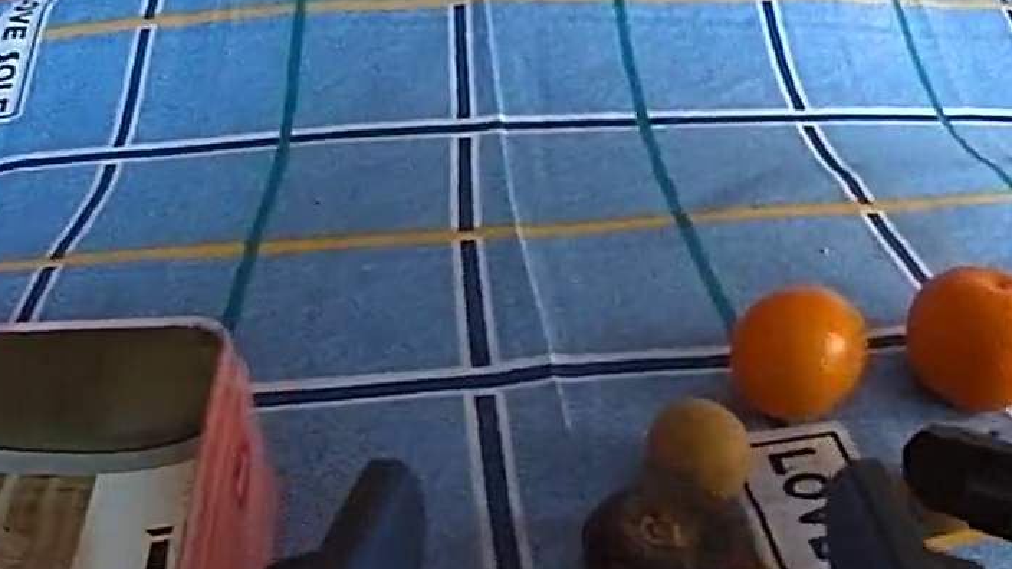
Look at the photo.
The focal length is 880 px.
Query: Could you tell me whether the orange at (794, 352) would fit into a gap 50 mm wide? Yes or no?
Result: Yes
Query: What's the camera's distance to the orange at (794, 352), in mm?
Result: 226 mm
